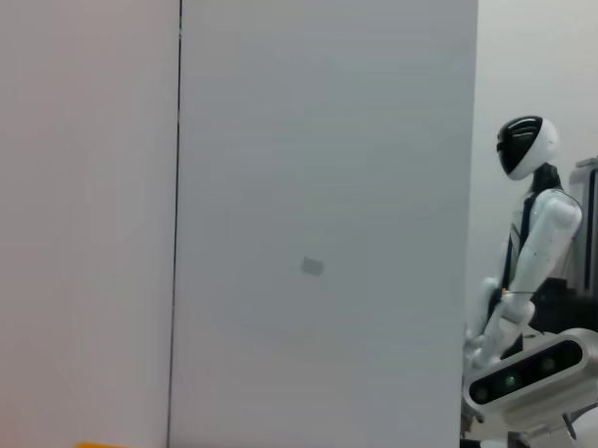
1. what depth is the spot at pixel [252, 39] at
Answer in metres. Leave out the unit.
0.814
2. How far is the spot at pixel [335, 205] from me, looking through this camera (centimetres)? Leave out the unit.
80.5
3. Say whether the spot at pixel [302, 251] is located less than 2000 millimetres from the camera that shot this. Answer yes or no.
yes
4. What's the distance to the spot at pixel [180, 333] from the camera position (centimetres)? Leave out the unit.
84.7
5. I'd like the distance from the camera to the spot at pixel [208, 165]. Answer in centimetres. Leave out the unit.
83.1
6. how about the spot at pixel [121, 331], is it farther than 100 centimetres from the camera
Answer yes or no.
no
